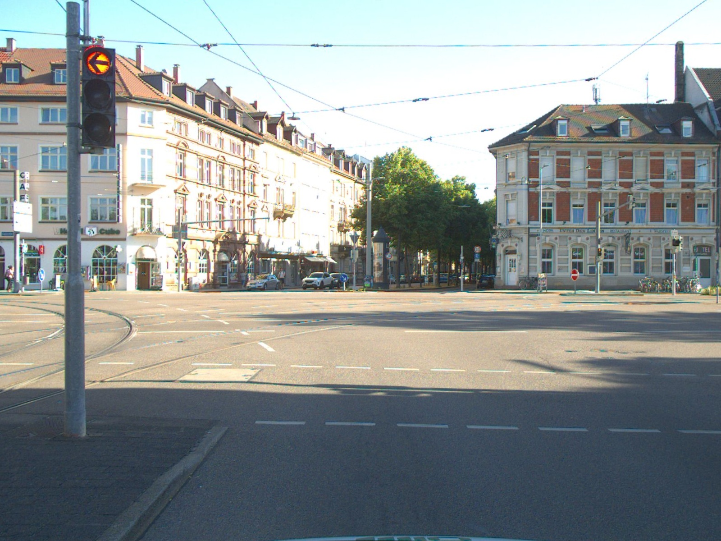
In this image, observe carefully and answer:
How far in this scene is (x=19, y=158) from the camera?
189ft

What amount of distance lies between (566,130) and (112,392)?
5445cm

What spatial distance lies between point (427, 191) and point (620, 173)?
18607 mm

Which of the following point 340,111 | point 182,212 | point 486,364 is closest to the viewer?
point 486,364

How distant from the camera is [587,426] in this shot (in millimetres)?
7106

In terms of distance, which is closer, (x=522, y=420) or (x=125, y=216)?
(x=522, y=420)

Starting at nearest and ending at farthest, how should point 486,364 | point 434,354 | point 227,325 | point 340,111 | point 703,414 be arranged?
point 703,414 → point 486,364 → point 434,354 → point 227,325 → point 340,111

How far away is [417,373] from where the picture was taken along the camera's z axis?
10277mm

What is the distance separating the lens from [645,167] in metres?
57.8

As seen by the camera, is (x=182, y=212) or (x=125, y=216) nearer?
(x=125, y=216)

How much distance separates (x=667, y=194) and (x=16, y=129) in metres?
51.6

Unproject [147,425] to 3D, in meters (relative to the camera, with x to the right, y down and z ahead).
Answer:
(-1.96, 1.36, 6.75)

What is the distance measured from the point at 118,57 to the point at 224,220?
52.6 m

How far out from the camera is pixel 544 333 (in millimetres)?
16629

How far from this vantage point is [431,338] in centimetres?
1521

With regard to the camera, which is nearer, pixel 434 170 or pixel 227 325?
pixel 227 325

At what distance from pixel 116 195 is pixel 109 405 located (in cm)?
5308

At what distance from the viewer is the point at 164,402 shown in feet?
25.3

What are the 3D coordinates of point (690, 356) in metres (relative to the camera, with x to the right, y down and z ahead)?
(5.82, 1.44, 12.72)

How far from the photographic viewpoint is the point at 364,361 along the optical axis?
11339 mm

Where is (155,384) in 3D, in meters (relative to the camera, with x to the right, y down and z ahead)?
(-2.48, 1.31, 8.86)

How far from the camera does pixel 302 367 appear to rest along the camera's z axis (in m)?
10.6

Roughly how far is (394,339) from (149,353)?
199 inches
